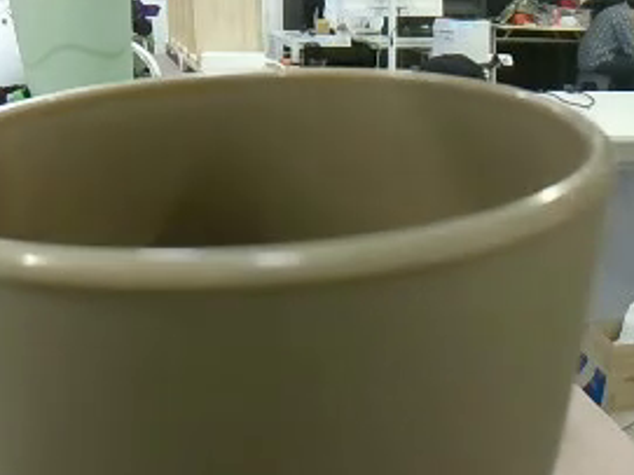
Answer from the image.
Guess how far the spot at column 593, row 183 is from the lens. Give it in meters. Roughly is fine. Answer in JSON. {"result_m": 0.08}
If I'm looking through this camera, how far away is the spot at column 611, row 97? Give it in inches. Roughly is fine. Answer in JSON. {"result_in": 95}
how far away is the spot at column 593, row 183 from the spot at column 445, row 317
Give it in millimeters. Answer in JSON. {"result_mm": 22}
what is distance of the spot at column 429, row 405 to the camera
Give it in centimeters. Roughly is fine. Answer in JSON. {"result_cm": 7}
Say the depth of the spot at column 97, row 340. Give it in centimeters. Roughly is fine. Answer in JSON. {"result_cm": 6}
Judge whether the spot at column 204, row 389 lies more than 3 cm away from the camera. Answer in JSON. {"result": true}
